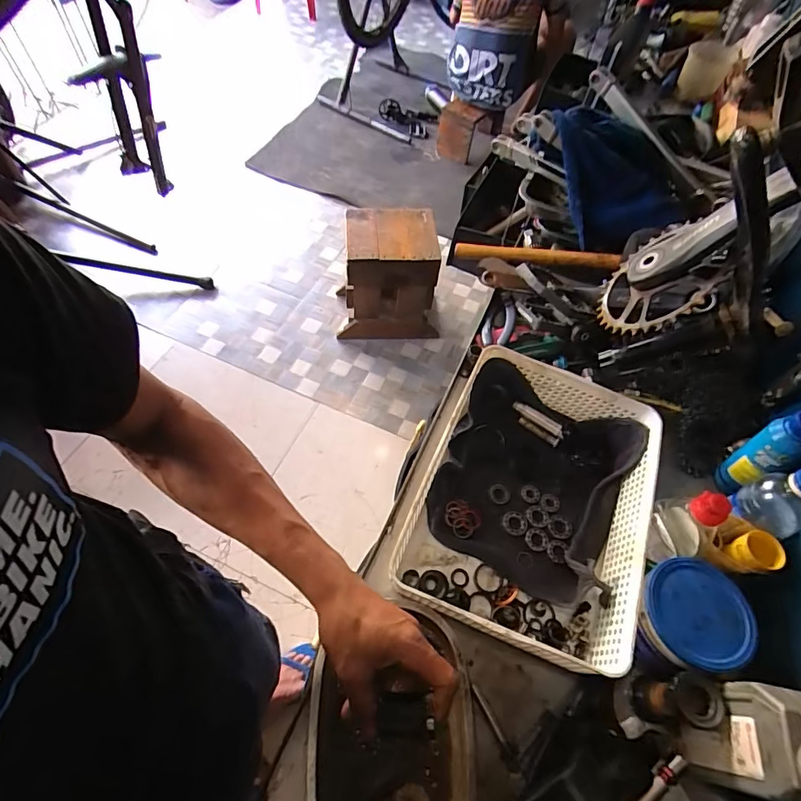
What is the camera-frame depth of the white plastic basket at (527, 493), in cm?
56.2
